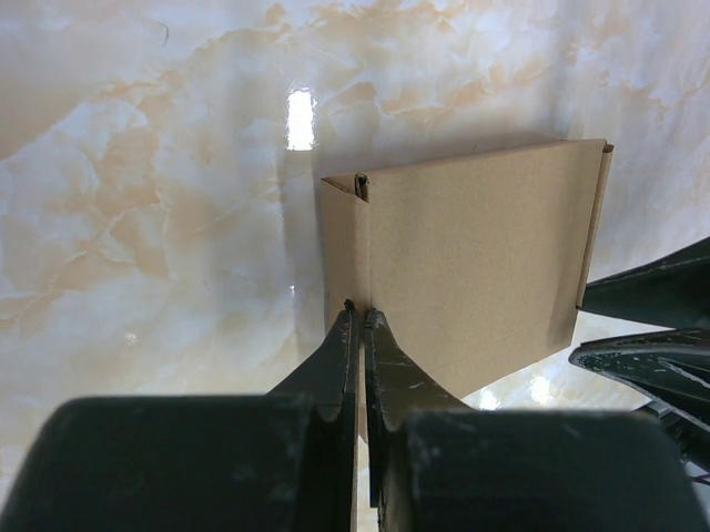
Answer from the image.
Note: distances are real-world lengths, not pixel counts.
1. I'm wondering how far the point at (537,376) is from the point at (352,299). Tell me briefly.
About 18.3 centimeters apart.
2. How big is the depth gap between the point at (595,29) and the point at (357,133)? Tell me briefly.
Around 4.1 centimeters, I think.
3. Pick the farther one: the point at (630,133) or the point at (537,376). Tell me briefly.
The point at (537,376).
